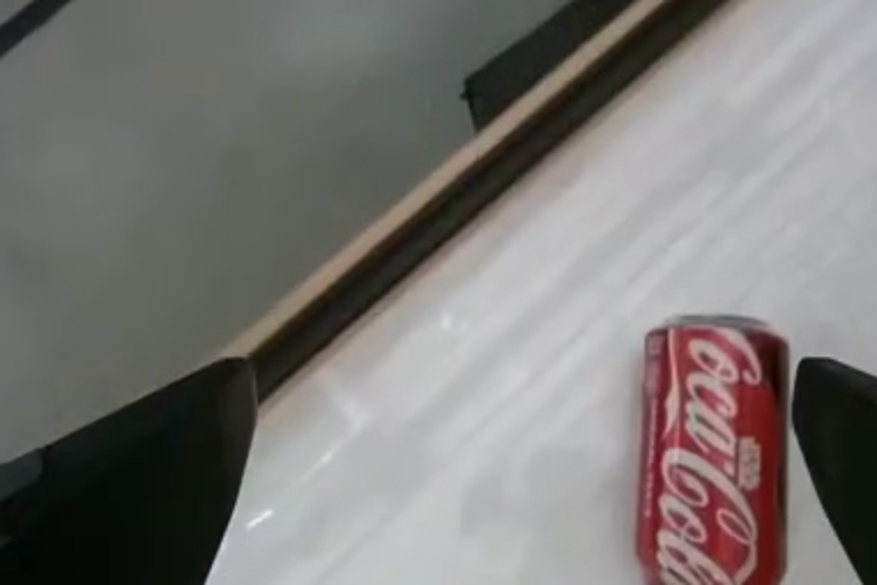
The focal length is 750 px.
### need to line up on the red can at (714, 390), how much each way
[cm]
10.3 cm to the right; 10.6 cm down

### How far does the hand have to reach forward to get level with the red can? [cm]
about 18.3 cm

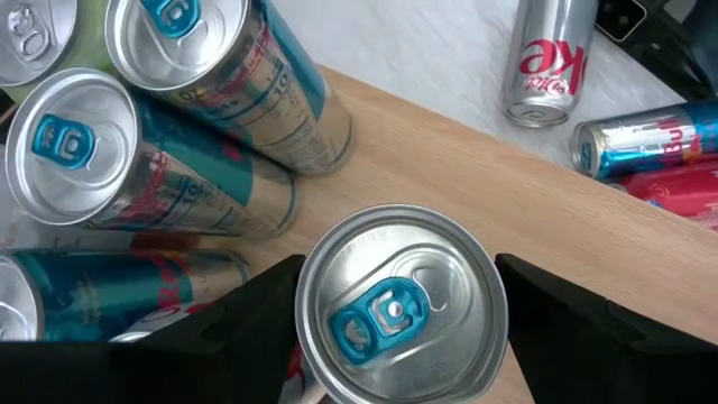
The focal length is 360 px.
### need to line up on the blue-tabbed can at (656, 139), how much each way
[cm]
22.3 cm to the right; 0.7 cm up

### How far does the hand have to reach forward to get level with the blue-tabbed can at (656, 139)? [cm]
about 19.0 cm

